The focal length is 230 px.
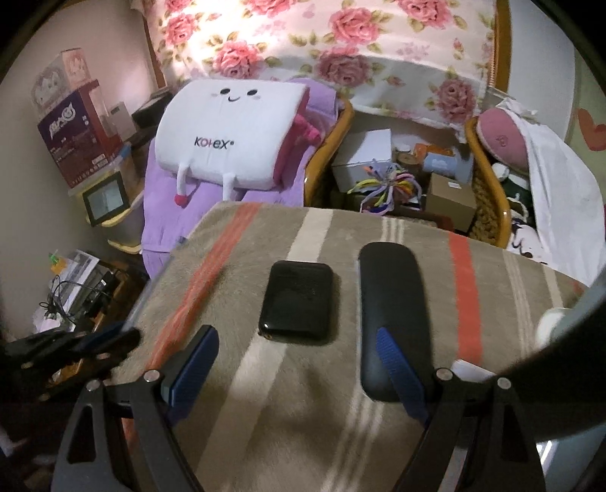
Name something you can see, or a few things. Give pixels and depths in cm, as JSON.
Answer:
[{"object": "rattan chair", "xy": [330, 151], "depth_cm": 47.5}, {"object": "long black case", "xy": [390, 295], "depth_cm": 18.8}, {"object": "small black rounded case", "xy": [297, 303], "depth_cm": 20.4}]

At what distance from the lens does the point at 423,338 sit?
0.162 metres

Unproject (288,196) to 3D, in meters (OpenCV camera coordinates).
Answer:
(-0.022, -0.137, 0.472)

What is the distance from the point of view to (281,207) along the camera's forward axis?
320mm

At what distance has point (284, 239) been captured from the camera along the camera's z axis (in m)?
0.281

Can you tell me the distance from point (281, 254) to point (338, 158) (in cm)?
42.6

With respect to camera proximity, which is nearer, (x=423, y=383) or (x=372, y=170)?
(x=423, y=383)

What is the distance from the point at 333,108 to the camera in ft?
1.788

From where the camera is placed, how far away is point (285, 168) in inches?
18.31

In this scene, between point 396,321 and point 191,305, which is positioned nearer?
point 396,321

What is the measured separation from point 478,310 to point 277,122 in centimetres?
47.1

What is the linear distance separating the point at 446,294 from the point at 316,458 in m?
0.206

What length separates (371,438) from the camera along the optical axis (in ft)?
0.464

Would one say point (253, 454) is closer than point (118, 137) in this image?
Yes

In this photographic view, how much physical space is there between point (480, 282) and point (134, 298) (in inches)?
33.29

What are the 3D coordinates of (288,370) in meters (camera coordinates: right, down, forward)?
(-0.009, 0.093, 0.185)

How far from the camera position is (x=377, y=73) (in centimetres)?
54.9

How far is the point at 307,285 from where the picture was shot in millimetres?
214
